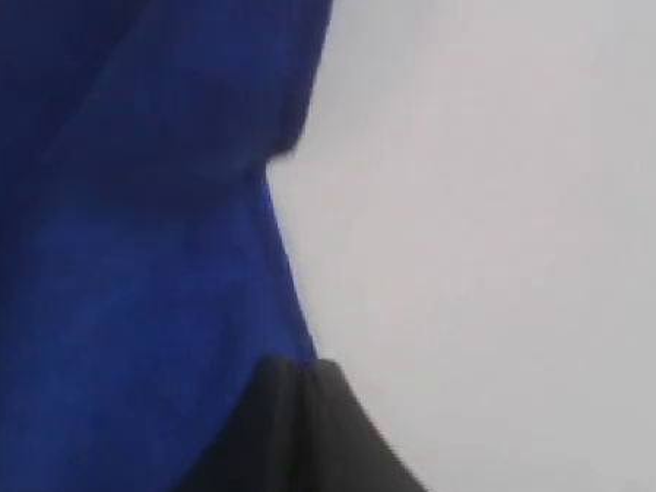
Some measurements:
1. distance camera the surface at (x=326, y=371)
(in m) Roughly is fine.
0.11
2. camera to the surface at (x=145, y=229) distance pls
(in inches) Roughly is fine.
8
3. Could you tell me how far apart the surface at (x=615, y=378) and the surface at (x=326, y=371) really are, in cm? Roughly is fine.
12
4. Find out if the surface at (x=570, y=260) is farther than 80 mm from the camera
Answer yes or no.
yes
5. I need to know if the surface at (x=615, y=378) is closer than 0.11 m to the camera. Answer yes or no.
no
